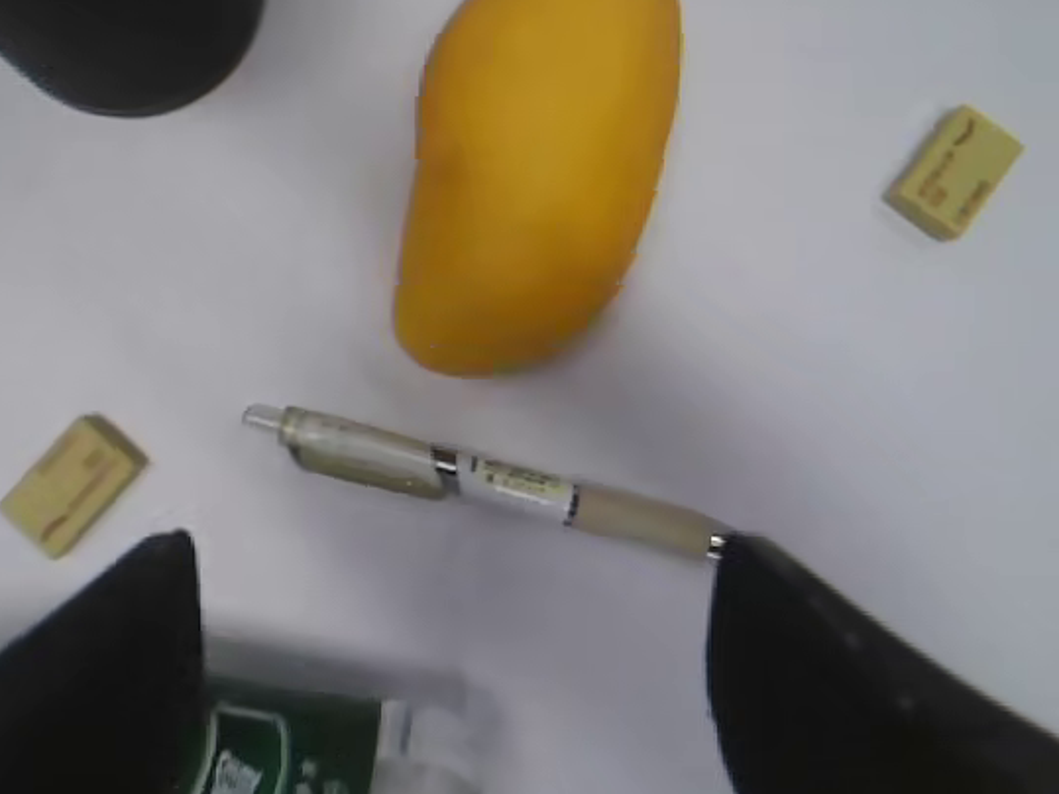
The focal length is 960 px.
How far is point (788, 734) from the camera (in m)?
0.097
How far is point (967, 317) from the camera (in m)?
0.275
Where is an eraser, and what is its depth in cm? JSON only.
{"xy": [73, 482], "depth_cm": 25.3}
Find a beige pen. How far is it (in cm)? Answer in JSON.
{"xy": [480, 478], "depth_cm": 26.0}
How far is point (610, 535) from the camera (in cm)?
25.9
